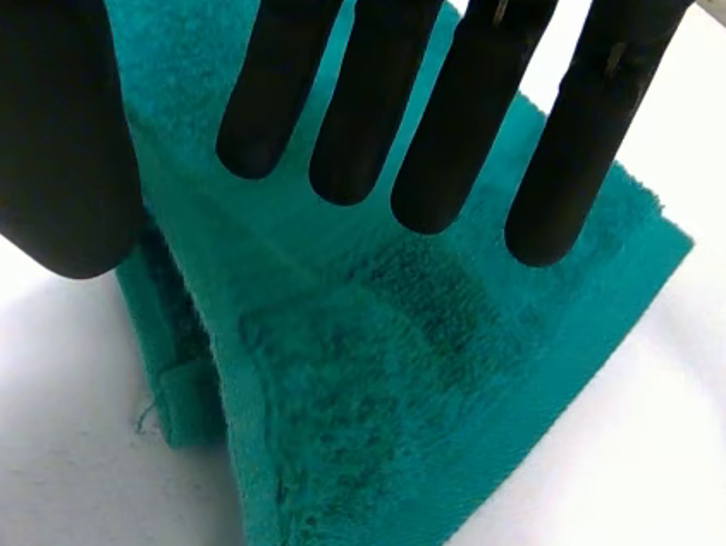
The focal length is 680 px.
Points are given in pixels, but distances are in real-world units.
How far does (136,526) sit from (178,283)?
5.2 centimetres

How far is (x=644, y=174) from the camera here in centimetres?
31.8

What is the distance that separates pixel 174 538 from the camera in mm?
130

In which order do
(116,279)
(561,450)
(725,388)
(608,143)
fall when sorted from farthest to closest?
(725,388)
(561,450)
(116,279)
(608,143)

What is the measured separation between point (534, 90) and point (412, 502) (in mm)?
230

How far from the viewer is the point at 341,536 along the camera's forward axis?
0.14 meters

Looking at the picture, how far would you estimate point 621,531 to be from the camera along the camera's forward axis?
0.607 ft

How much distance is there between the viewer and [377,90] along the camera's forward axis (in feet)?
0.44

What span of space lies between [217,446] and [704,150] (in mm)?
327

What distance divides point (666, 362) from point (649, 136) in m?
0.15

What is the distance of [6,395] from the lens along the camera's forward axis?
12.9cm

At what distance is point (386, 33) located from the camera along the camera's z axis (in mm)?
132

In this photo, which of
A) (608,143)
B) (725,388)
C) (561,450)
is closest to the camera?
(608,143)

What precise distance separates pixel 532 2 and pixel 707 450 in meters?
0.16

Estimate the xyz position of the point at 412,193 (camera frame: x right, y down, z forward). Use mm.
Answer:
(10, -16, 139)

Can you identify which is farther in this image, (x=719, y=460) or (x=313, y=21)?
(x=719, y=460)

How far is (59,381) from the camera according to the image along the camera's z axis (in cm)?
13.5

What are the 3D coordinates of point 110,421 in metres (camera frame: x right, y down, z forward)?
(-0.052, 0.030, 0.136)

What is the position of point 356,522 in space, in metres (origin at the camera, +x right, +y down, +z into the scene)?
(-0.001, 0.053, 0.145)

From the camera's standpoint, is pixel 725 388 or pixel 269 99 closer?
pixel 269 99

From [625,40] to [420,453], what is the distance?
0.10 m

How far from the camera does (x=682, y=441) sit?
0.710 feet
